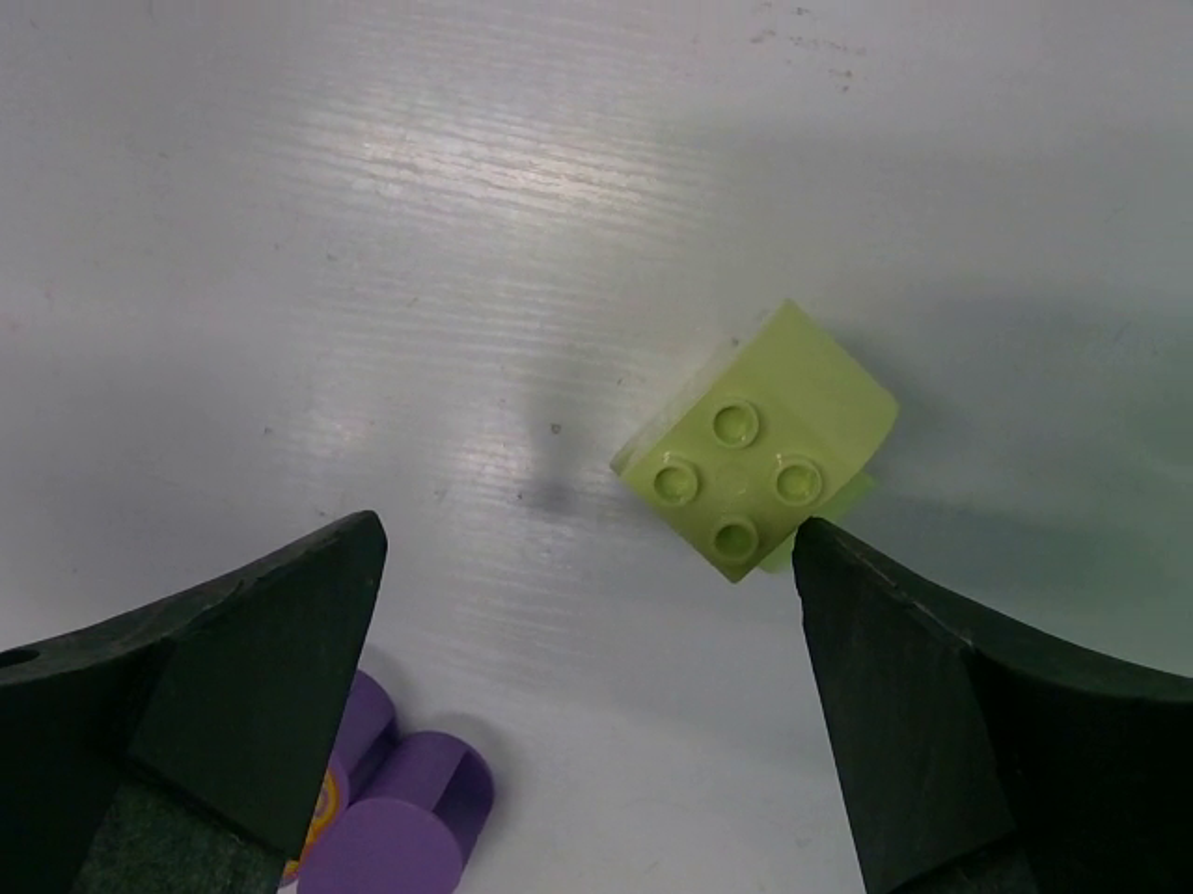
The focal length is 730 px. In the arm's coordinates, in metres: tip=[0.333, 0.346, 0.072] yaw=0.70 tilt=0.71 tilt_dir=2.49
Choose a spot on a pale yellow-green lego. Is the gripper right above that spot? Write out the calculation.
Pale yellow-green lego: pixel (752, 451)
Where the gripper would land: (629, 475)
Error right in the picture: about 0.033 m
Error up in the picture: about 0.016 m
Picture right, in the arm's axes = (cos(yaw), sin(yaw)) = (cos(0.70), sin(0.70)) = (0.765, 0.644)
Picture up, in the arm's axes = (-sin(yaw), cos(yaw)) = (-0.644, 0.765)
Move = error right * picture right + error up * picture up = 0.033 * (0.765, 0.644) + 0.016 * (-0.644, 0.765) = (0.015, 0.033) m
Goal = tip + move = (0.333, 0.346) + (0.015, 0.033) = (0.348, 0.379) m
Distance to move = sqrt(0.015^2 + 0.033^2) = 0.036 m
Lined up (within 0.02 m)? 0.036 >= 0.02, so no
